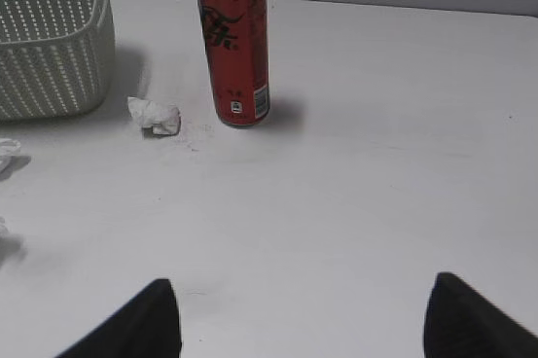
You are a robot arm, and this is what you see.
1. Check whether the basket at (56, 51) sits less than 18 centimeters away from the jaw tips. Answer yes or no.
no
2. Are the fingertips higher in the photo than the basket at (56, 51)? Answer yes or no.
no
